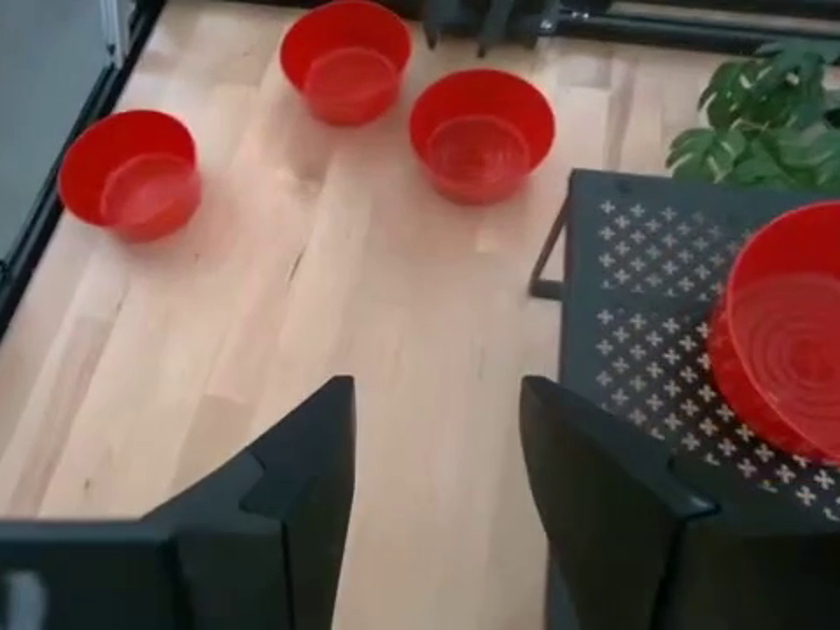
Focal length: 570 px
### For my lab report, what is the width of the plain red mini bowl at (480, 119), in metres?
0.121

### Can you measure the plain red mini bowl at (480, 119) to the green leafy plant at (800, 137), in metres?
0.261

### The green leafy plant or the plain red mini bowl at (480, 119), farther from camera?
plain red mini bowl

